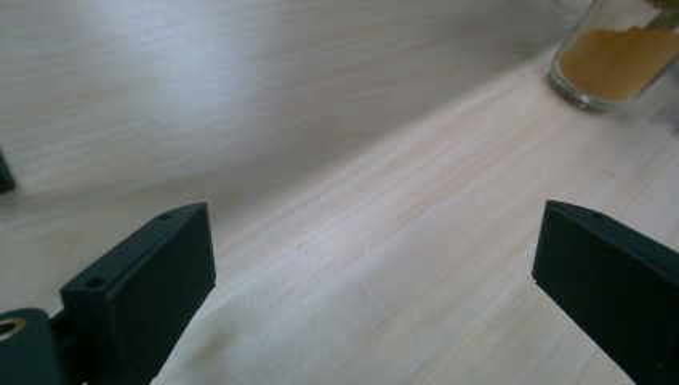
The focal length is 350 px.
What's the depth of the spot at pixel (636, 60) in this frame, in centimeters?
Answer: 19.9 cm
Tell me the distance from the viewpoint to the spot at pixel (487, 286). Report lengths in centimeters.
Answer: 14.2 cm
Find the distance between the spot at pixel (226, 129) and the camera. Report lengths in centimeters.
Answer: 16.2 cm
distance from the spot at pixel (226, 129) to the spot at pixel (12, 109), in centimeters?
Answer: 8.6 cm
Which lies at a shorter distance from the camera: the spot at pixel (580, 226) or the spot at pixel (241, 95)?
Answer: the spot at pixel (580, 226)
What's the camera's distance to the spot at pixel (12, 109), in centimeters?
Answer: 14.5 cm
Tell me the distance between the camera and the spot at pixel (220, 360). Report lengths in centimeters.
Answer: 10.8 cm
